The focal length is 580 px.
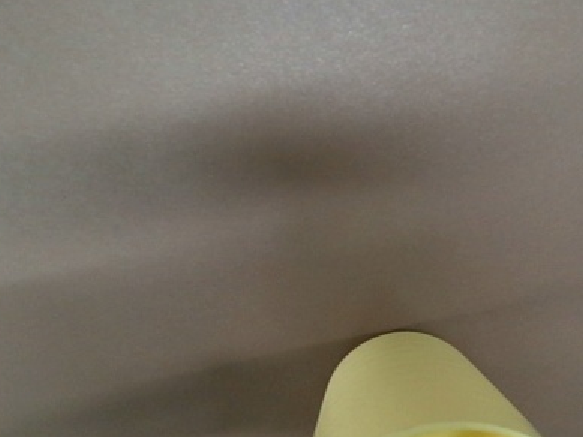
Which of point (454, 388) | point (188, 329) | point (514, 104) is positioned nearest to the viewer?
point (454, 388)

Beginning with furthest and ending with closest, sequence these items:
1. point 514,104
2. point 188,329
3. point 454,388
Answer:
point 188,329, point 514,104, point 454,388

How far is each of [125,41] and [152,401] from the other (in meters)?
0.13

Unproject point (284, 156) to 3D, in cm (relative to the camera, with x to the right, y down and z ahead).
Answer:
(-0.2, -2.0, 20.0)

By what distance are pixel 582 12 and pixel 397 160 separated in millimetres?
76

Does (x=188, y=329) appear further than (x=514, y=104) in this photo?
Yes

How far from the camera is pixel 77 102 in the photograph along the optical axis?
0.20 m

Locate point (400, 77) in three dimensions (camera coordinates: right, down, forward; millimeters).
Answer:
(36, -46, 193)

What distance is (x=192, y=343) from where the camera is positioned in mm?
216

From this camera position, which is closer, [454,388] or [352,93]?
[454,388]

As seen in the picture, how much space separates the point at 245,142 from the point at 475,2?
8.7 cm

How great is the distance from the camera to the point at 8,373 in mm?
221

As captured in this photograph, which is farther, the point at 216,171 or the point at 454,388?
the point at 216,171

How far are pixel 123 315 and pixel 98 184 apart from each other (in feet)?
0.15

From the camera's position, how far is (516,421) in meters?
0.14

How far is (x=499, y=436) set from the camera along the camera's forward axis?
0.616ft

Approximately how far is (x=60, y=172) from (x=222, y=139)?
5.5cm

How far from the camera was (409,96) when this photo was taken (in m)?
0.19

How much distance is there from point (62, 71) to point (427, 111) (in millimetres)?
117

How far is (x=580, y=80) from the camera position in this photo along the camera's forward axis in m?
0.19

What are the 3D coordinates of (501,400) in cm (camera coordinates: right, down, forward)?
(5.9, 5.1, 15.5)

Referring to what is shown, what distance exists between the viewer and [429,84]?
0.19m

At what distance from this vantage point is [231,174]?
0.20 meters
